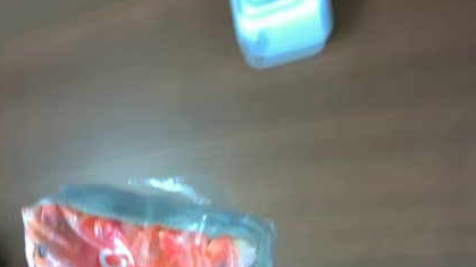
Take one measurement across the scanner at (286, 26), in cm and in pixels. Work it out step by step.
True size ≈ 10.6 cm
Endpoints: (234, 26), (332, 26)
Apparent size = 332 − 234 = 98 px
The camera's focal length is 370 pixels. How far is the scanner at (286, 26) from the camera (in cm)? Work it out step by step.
Depth = focal length × true size / apparent size = 370 × 10.6 / 98 = 40.0 cm
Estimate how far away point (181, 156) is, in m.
0.457
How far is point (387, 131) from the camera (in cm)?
37.4
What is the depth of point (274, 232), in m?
0.396
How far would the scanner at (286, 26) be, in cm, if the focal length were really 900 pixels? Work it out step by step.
Depth = focal length × true size / apparent size = 900 × 10.6 / 98 = 97.3 cm
